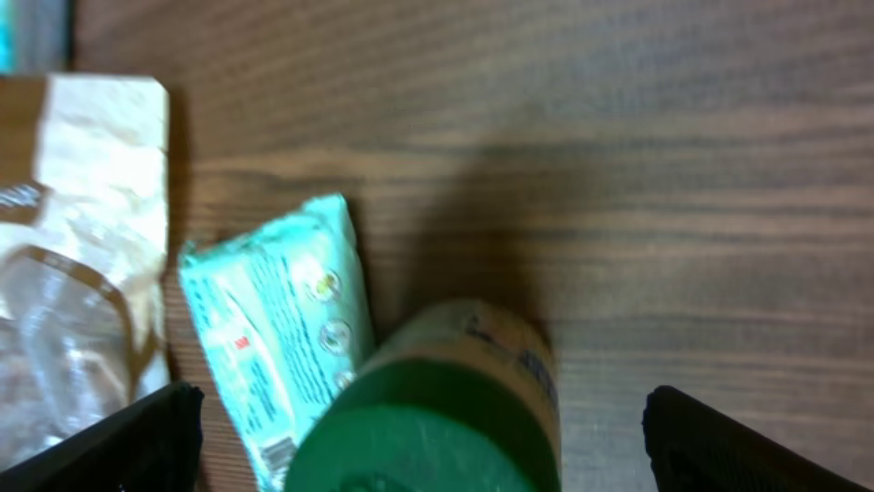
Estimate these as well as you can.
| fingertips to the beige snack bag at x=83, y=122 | 17.3 cm |
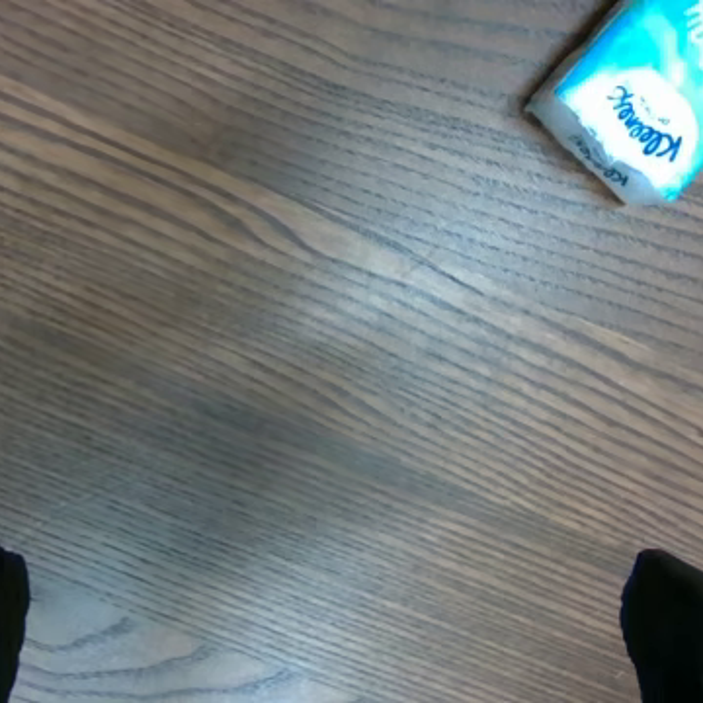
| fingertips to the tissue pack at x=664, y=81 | 18.0 cm |
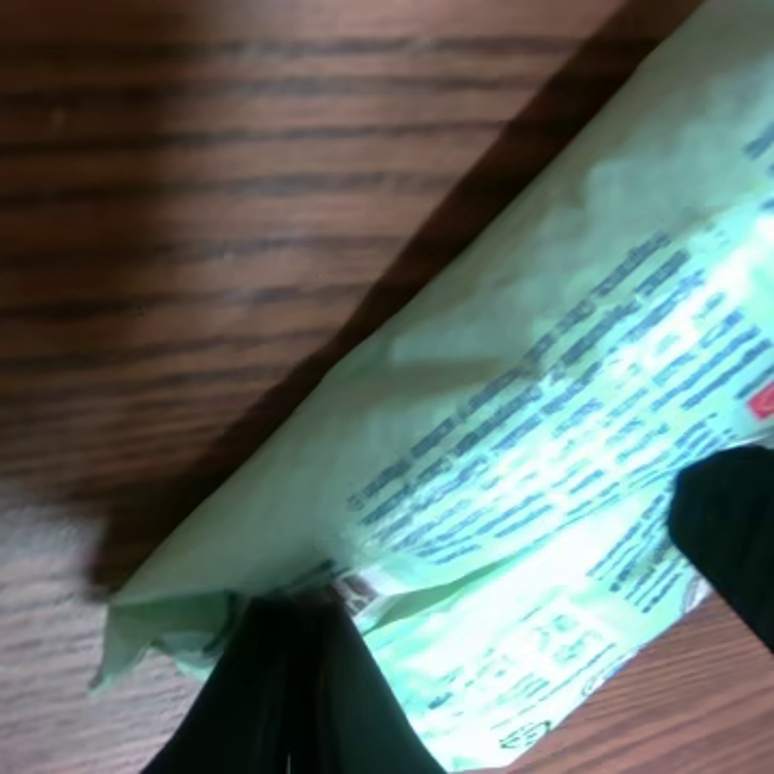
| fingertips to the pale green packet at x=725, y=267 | 6.8 cm |
